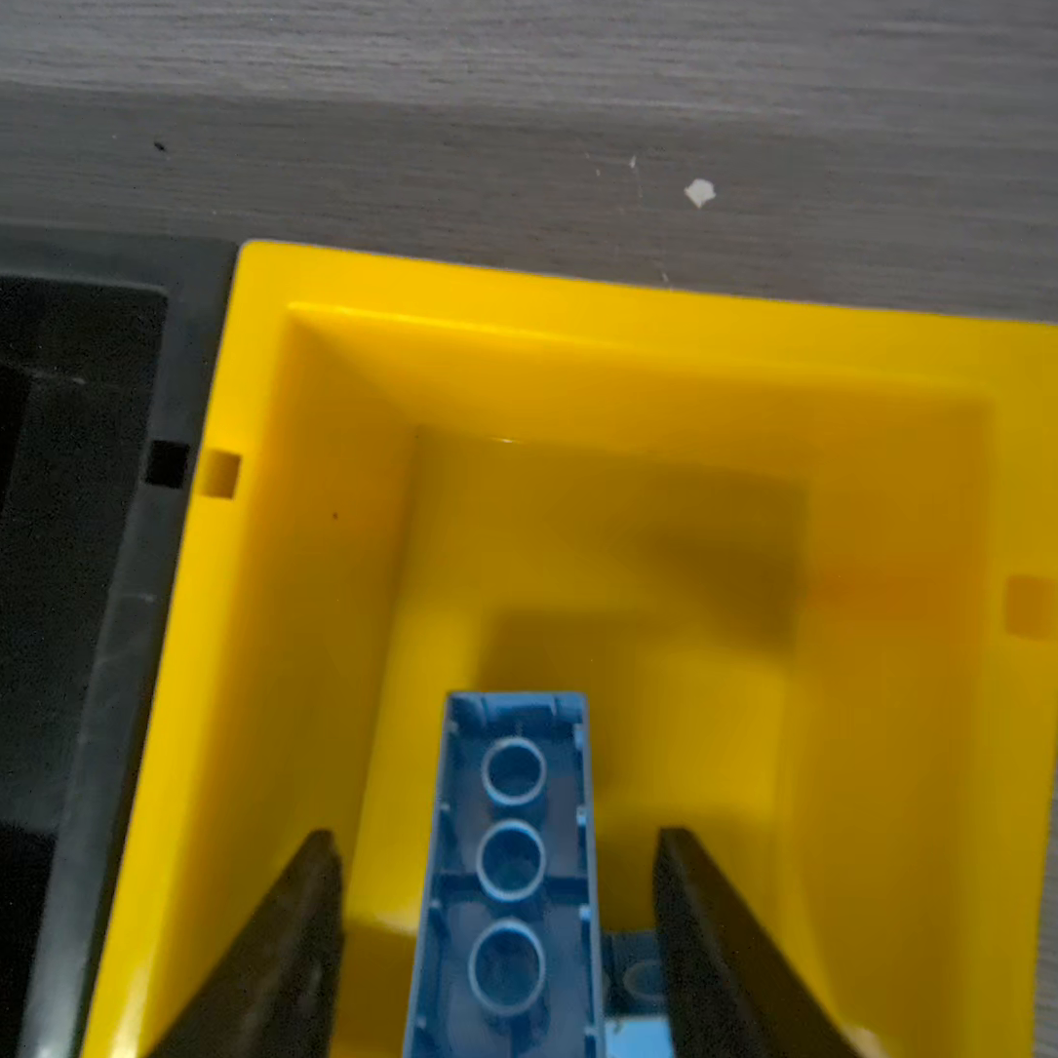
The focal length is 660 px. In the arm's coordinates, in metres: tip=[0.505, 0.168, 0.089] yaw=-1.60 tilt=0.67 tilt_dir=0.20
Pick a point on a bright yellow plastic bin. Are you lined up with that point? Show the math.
Bright yellow plastic bin: pixel (715, 512)
Where the gripper would land, going straight down: (568, 757)
Offset right in the image ≈ 0.037 m
Offset up in the image ≈ 0.057 m
Image right, in the arm's axes = (cos(yaw), sin(yaw)) = (cos(-1.60), sin(-1.60)) = (-0.029, -1.000)
Image up, in the arm's axes = (-sin(yaw), cos(yaw)) = (1.000, -0.029)
Move = offset right × image right + offset up × image up = 0.037 × (-0.029, -1.000) + 0.057 × (1.000, -0.029) = (0.056, -0.039) m
New position = tip + move = (0.505, 0.168) + (0.056, -0.039) = (0.561, 0.129) m
Length of the move = √(0.056² + (-0.039)²) = 0.068 m
Lined up (within 0.02 m)? 0.068 ≥ 0.02, so no
